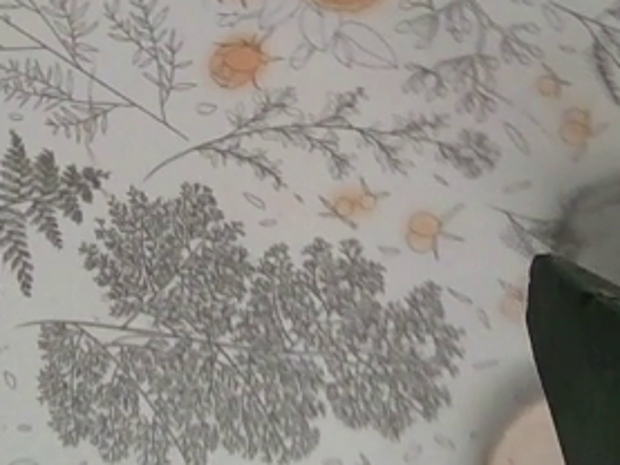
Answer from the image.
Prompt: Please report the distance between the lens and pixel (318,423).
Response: 330 mm

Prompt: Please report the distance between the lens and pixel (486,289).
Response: 333 mm

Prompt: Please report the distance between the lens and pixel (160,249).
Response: 326 mm

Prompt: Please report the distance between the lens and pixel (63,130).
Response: 324 mm

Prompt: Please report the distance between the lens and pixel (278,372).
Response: 329 mm

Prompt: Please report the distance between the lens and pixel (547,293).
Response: 142 mm

